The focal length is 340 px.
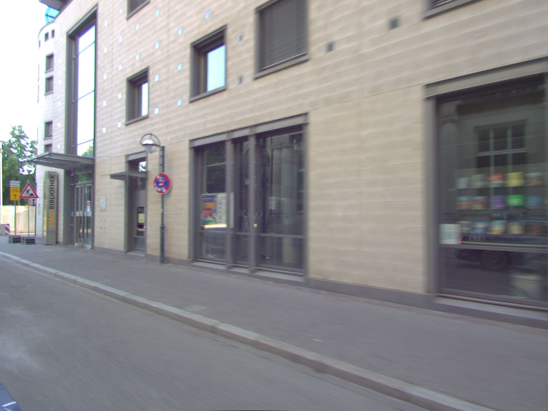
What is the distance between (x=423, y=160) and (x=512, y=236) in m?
1.60

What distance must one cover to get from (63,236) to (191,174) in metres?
9.53

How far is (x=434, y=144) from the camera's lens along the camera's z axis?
17.7ft

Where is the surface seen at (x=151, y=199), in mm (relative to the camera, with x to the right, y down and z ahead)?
(-3728, -164, 10197)

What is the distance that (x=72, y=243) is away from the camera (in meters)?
14.6

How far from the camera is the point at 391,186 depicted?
18.9 feet

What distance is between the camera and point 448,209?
17.9ft

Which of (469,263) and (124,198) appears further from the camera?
(124,198)

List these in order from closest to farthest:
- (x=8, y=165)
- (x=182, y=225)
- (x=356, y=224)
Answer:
1. (x=356, y=224)
2. (x=182, y=225)
3. (x=8, y=165)

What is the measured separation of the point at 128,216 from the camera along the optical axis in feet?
37.3

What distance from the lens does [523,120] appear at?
20.1ft

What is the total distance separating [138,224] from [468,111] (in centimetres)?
961

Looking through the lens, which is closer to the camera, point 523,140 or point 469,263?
point 469,263

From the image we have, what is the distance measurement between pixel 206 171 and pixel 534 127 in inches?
285

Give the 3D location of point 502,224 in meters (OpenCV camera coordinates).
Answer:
(3.33, 0.27, 5.23)

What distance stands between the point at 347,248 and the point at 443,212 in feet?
5.31

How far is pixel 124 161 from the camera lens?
11.5 metres

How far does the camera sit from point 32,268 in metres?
9.59

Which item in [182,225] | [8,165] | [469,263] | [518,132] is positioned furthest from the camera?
[8,165]

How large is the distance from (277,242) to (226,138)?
2.74 m

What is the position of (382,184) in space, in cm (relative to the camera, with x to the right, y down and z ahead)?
(180, -34, 583)

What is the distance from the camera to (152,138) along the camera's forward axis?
10.3 m

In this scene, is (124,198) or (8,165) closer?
(124,198)
